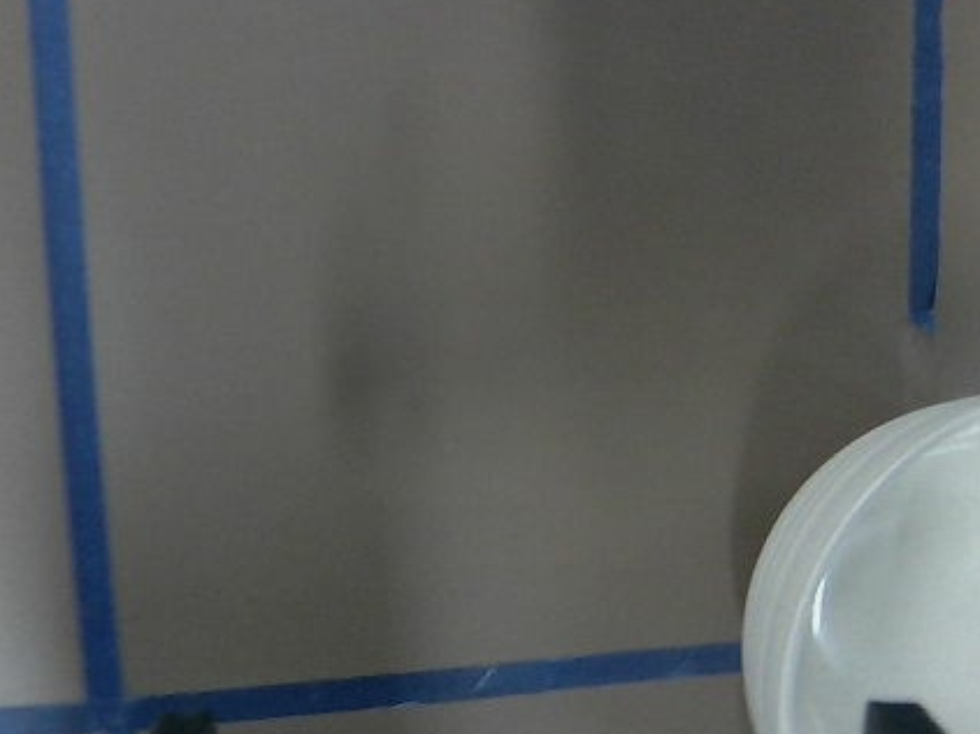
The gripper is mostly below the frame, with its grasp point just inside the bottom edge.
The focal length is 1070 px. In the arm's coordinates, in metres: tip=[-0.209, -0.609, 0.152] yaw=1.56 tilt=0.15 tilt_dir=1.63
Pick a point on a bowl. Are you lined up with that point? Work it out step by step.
Bowl: at (978, 563)
Going straight down, the gripper lands at: (411, 492)
Error right in the picture ≈ 0.177 m
Error up in the picture ≈ -0.028 m
Picture right, in the arm's axes = (cos(yaw), sin(yaw)) = (cos(1.56), sin(1.56)) = (0.011, 1.000)
Picture up, in the arm's axes = (-sin(yaw), cos(yaw)) = (-1.000, 0.011)
Move = error right × picture right + error up × picture up = 0.177 × (0.011, 1.000) + (-0.028) × (-1.000, 0.011) = (0.030, 0.177) m
New position = tip + move = (-0.209, -0.609) + (0.030, 0.177) = (-0.179, -0.432) m
Distance to move = √(0.030² + 0.177²) = 0.180 m
Lined up (within 0.02 m)? 0.180 ≥ 0.02, so no
